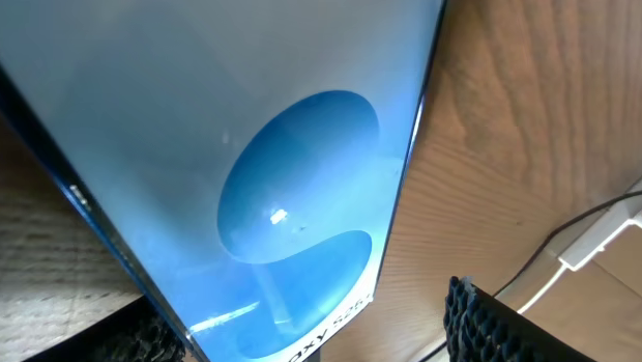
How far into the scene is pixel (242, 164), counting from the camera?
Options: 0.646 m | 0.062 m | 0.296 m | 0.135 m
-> 0.062 m
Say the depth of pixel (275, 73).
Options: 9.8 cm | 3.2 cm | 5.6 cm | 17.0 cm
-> 5.6 cm
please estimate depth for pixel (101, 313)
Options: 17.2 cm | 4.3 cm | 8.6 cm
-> 8.6 cm
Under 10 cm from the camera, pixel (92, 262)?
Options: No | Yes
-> Yes
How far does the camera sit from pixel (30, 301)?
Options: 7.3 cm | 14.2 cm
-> 7.3 cm
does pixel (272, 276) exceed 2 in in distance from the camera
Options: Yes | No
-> Yes
